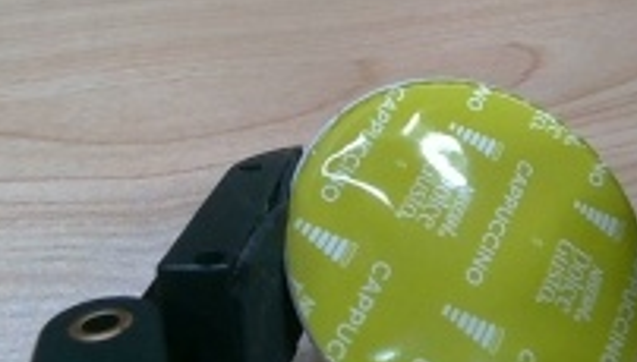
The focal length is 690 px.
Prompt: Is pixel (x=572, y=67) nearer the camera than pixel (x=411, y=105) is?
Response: no

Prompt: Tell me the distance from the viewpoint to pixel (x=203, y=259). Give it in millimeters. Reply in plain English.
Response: Relative to the camera, pixel (x=203, y=259) sits at a depth of 73 millimetres.

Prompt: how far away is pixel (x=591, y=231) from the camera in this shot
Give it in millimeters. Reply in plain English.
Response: From the viewpoint of this photo, pixel (x=591, y=231) is 81 millimetres away.

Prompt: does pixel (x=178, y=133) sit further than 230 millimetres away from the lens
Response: no

